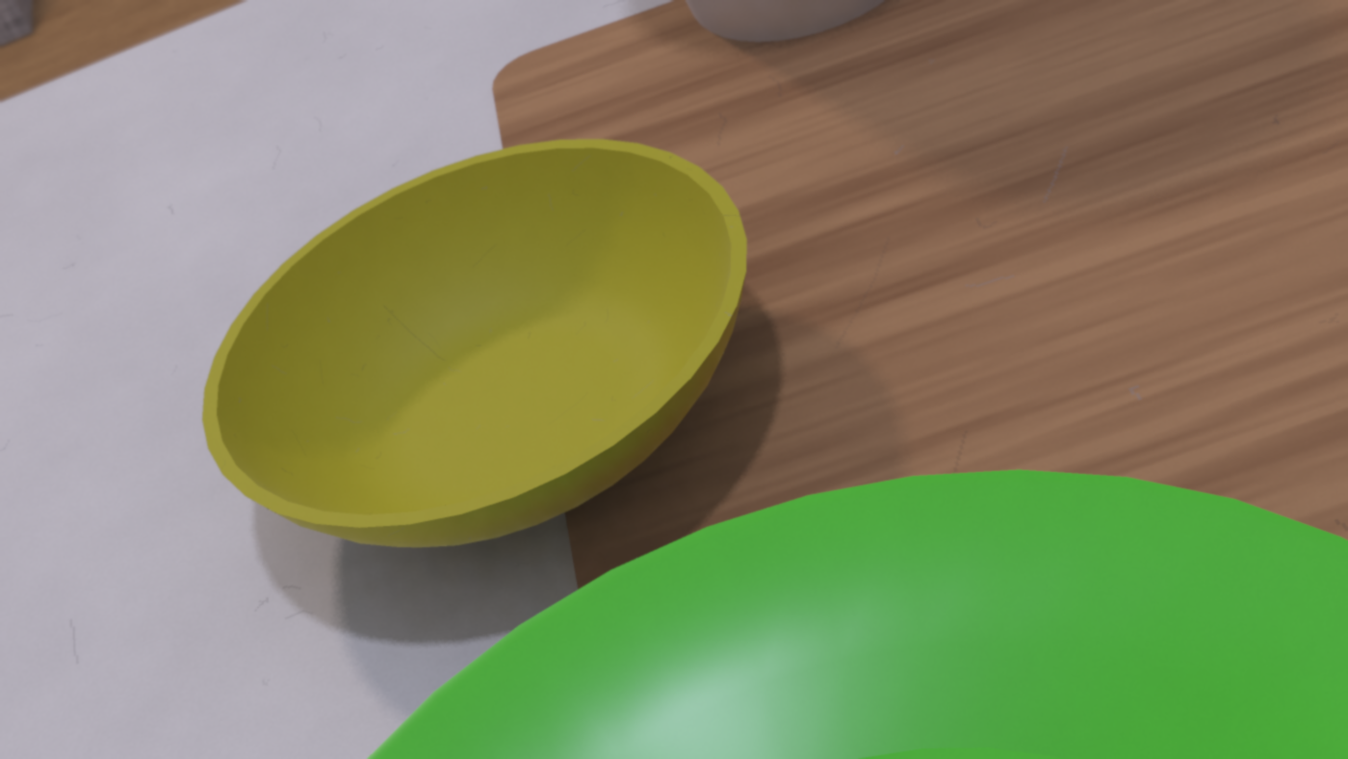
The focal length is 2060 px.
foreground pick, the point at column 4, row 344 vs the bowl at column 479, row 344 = bowl at column 479, row 344
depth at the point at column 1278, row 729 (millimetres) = 293
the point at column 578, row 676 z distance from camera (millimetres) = 333
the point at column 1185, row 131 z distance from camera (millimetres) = 417
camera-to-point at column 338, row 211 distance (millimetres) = 494
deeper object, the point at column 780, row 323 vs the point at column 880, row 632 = point at column 780, row 323
